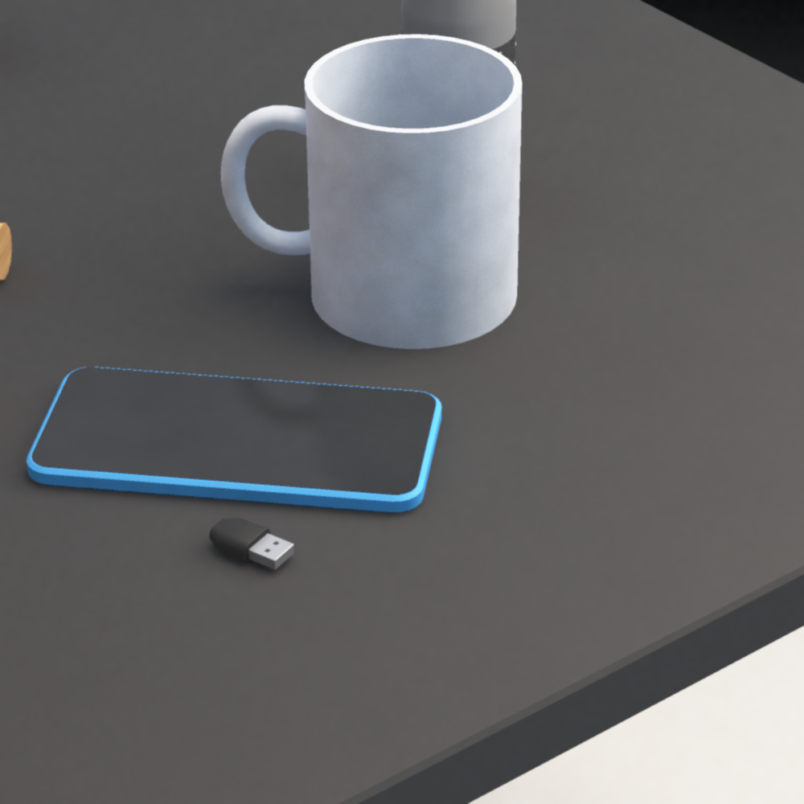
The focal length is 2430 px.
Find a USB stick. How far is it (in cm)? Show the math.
Location: (249, 542)
Edges: (212, 527), (287, 558)
Apparent size = √((287 − 212)² + (558 − 527)²) = 81 px
Real size ≈ 3.1 cm
Depth = focal length × real size ÷ apparent size = 2430 × 3.1 ÷ 81 = 93.0 cm
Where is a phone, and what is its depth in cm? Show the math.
Location: (238, 439)
Edges: (43, 424), (432, 454)
Apparent size = √((432 − 43)² + (454 − 424)²) = 390 px
Real size ≈ 15.4 cm
Depth = focal length × real size ÷ apparent size = 2430 × 15.4 ÷ 390 = 96.0 cm
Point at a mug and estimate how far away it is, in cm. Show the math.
Location: (401, 193)
Edges: (366, 342), (373, 39)
Apparent size = √((373 − 366)² + (342 − 39)²) = 303 px
Real size ≈ 12.9 cm
Depth = focal length × real size ÷ apparent size = 2430 × 12.9 ÷ 303 = 103.5 cm
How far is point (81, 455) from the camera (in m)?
0.938
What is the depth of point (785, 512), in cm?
91.8
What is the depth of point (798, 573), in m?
0.889
